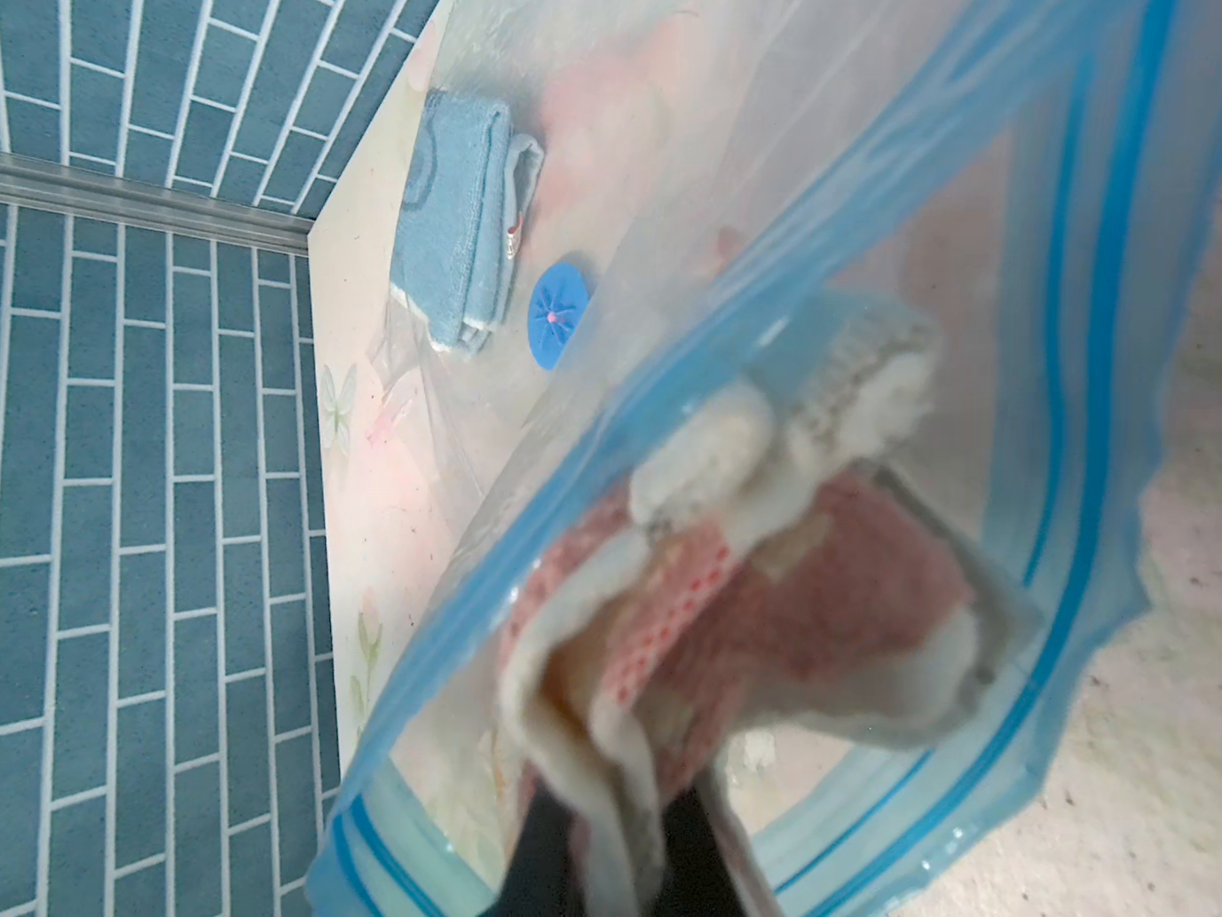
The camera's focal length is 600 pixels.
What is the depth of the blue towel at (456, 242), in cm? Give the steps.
True size: about 15.7 cm
Opposite edges: (433, 346), (490, 99)
Apparent size = sqrt((490 - 433)^2 + (346 - 99)^2) = 253 px
Distance = focal length * true size / apparent size = 600 * 15.7 / 253 = 37.2 cm
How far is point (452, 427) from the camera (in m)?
0.42
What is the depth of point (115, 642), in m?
0.53
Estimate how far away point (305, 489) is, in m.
0.67
